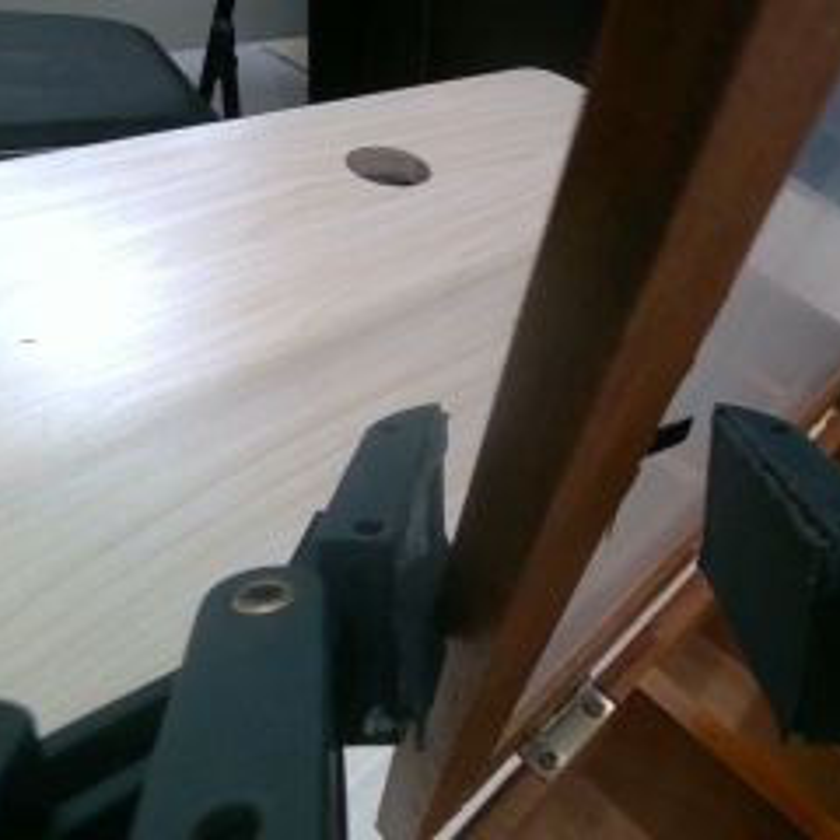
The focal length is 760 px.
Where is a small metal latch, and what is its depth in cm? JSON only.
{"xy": [568, 729], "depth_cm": 15.9}
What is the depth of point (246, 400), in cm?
28.0
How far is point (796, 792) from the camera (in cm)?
15.8
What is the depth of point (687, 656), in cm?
23.9
